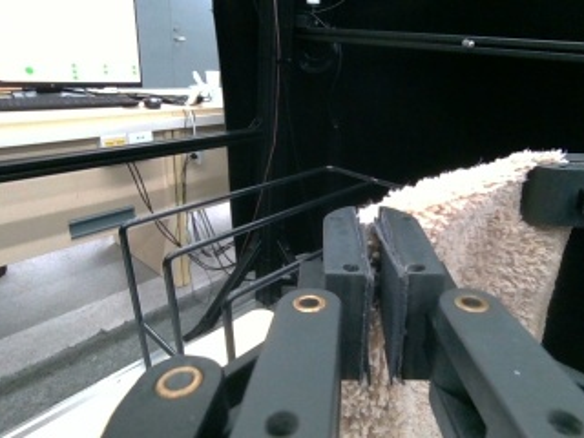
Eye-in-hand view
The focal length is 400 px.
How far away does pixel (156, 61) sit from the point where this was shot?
371.5 cm
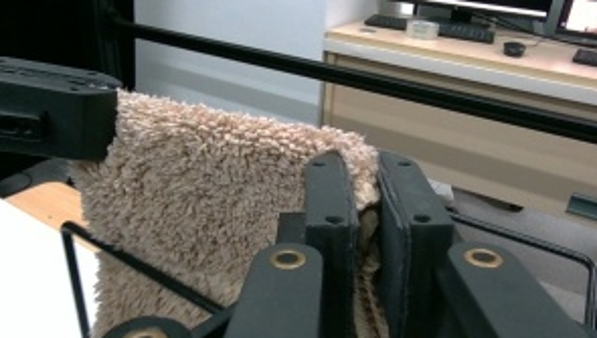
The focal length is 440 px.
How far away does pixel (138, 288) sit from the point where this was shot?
16.1 cm
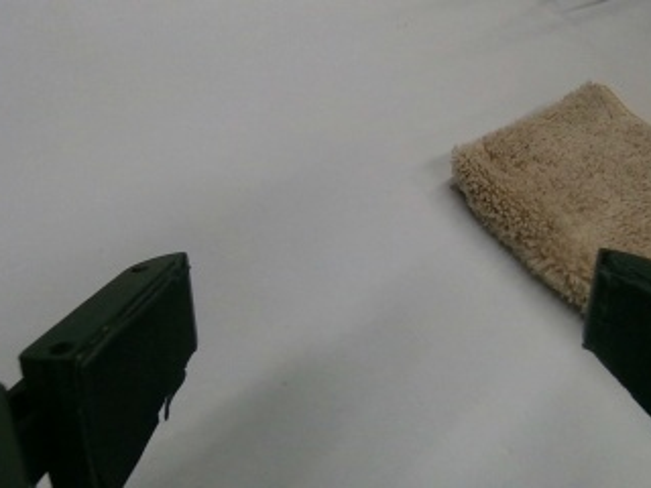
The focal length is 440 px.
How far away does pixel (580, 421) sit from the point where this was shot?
13.5 cm
